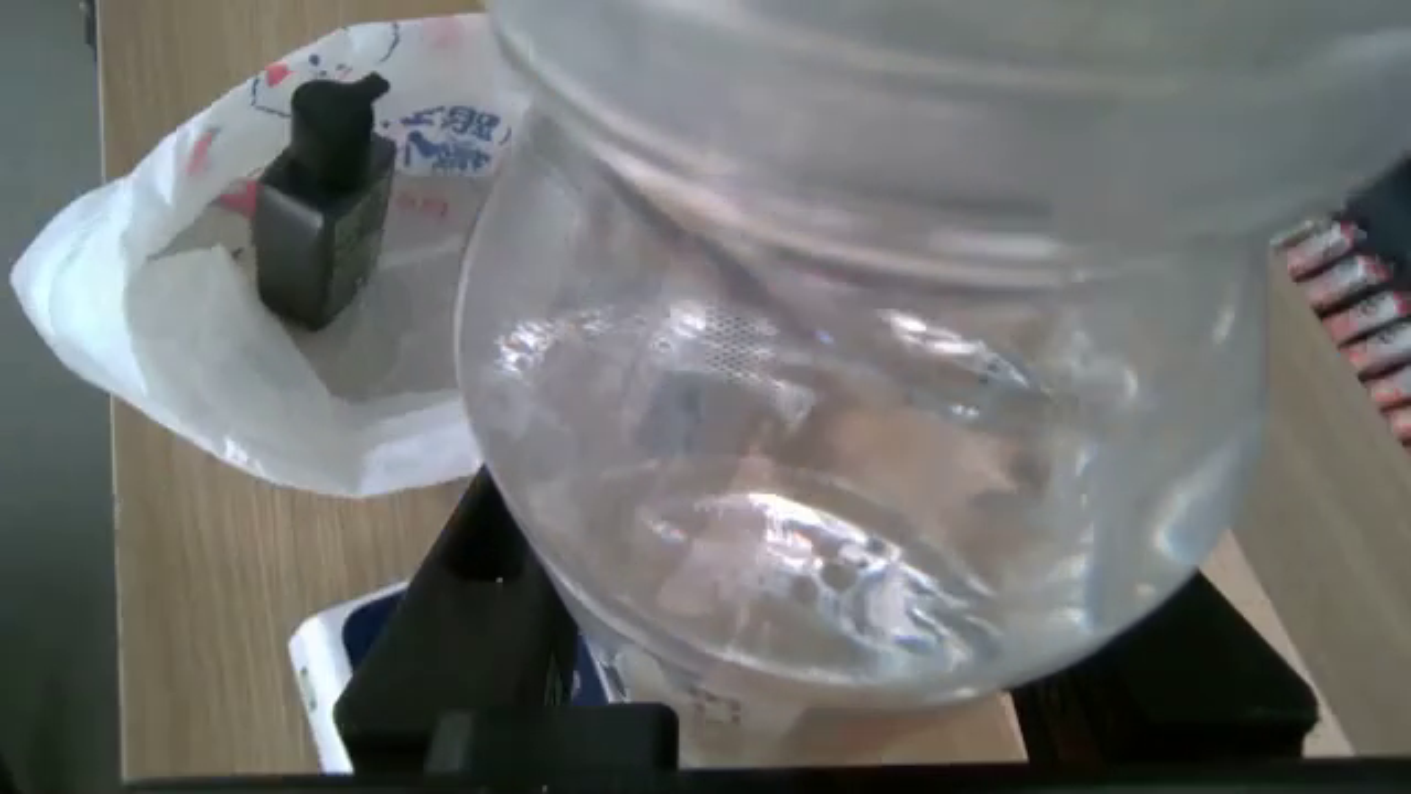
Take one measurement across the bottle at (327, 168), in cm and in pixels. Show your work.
Physical span ~ 12.6 cm
Edges: (300, 325), (342, 84)
Apparent span = sqrt((342 - 300)**2 + (325 - 84)**2) = 245 px
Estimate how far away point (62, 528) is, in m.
0.78
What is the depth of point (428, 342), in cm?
42.2
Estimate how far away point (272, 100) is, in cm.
33.3
